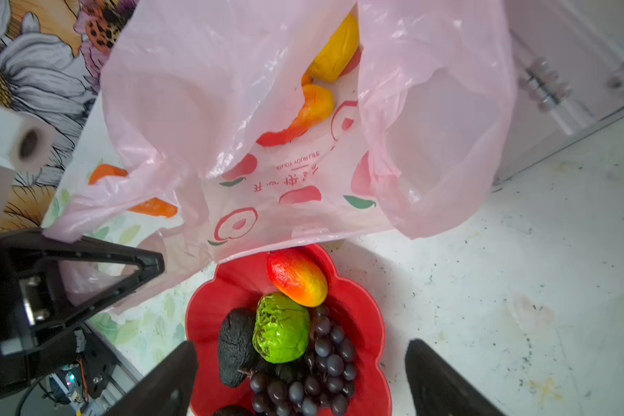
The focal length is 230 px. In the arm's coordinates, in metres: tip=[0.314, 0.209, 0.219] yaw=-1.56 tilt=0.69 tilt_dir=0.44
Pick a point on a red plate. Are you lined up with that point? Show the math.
Red plate: at (364, 317)
Spot straight below the gripper: (349, 293)
Gap right in the image ≈ 0.014 m
Gap up in the image ≈ -0.024 m
Image right, in the arm's axes = (cos(yaw), sin(yaw)) = (cos(-1.56), sin(-1.56)) = (0.011, -1.000)
Image up, in the arm's axes = (-sin(yaw), cos(yaw)) = (1.000, 0.011)
Move = gap right * image right + gap up * image up = 0.014 * (0.011, -1.000) + (-0.024) * (1.000, 0.011) = (-0.024, -0.014) m
New position = tip + move = (0.314, 0.209) + (-0.024, -0.014) = (0.290, 0.195) m
Distance to move = sqrt((-0.024)^2 + (-0.014)^2) = 0.028 m
Lined up (within 0.02 m)? 0.028 >= 0.02, so no
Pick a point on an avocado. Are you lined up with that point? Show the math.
Avocado: at (236, 345)
Spot straight below the gripper: (349, 293)
Gap right in the image ≈ -0.134 m
Gap up in the image ≈ -0.060 m
Image right, in the arm's axes = (cos(yaw), sin(yaw)) = (cos(-1.56), sin(-1.56)) = (0.011, -1.000)
Image up, in the arm's axes = (-sin(yaw), cos(yaw)) = (1.000, 0.011)
Move = gap right * image right + gap up * image up = -0.134 * (0.011, -1.000) + (-0.060) * (1.000, 0.011) = (-0.061, 0.133) m
New position = tip + move = (0.314, 0.209) + (-0.061, 0.133) = (0.253, 0.342) m
Distance to move = sqrt((-0.061)^2 + 0.133^2) = 0.146 m
Lined up (within 0.02 m)? 0.146 >= 0.02, so no
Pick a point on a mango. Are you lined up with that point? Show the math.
Mango: at (297, 277)
Spot straight below the gripper: (349, 293)
Gap right in the image ≈ -0.051 m
Gap up in the image ≈ 0.018 m
Image right, in the arm's axes = (cos(yaw), sin(yaw)) = (cos(-1.56), sin(-1.56)) = (0.011, -1.000)
Image up, in the arm's axes = (-sin(yaw), cos(yaw)) = (1.000, 0.011)
Move = gap right * image right + gap up * image up = -0.051 * (0.011, -1.000) + 0.018 * (1.000, 0.011) = (0.017, 0.051) m
New position = tip + move = (0.314, 0.209) + (0.017, 0.051) = (0.331, 0.260) m
Distance to move = sqrt(0.017^2 + 0.051^2) = 0.054 m
Lined up (within 0.02 m)? 0.054 >= 0.02, so no
